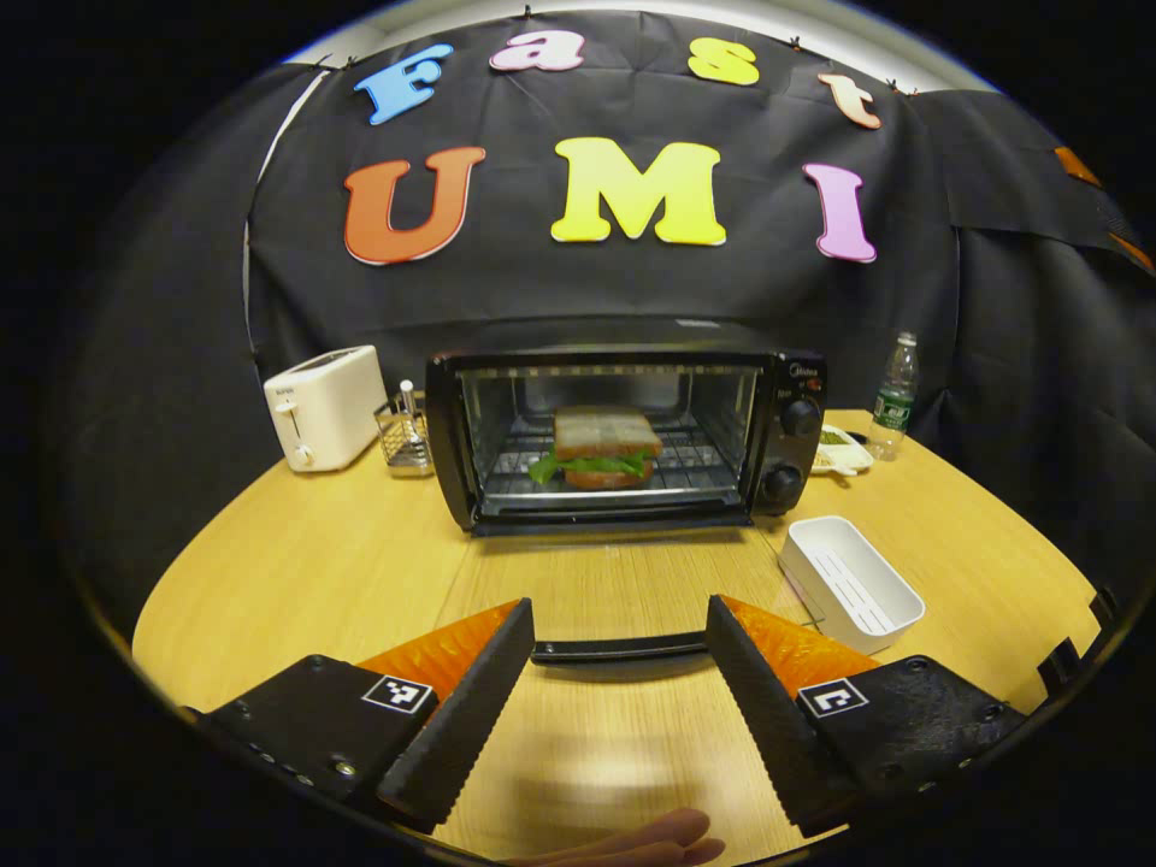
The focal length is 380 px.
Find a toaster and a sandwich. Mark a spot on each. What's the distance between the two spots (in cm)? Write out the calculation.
Toaster: pixel (326, 395), depth ≈ 37.6 cm
Sandwich: pixel (605, 437), depth ≈ 34.6 cm
Offset across the image ≈ 37.2 cm
Depth offset = 37.6 − 34.6 = 3.0 cm
Total distance = √(offset across the image² + depth offset²) = √(37.2² + 3.0²) = 37.3 cm
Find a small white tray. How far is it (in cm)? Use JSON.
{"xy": [856, 594], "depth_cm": 26.0}
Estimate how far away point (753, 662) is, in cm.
9.1
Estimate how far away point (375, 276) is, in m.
0.556
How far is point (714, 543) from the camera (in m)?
0.339
